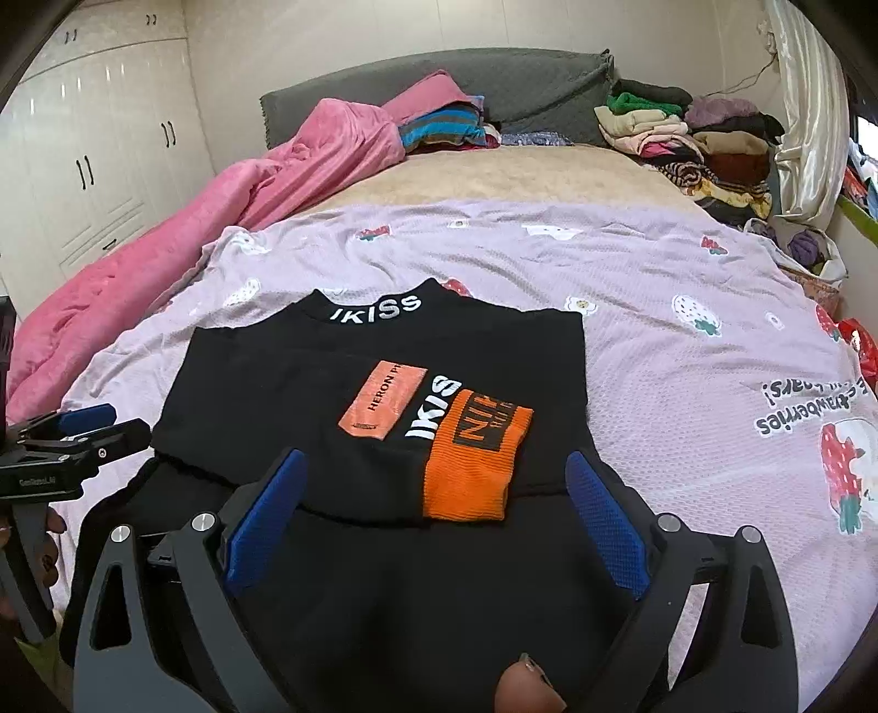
**the orange cuff located at (475, 467) how wide
Round it.**
about 5 centimeters

**In this image, which is closer: the grey headboard located at (467, 77) or the orange cuff located at (475, 467)?**
the orange cuff

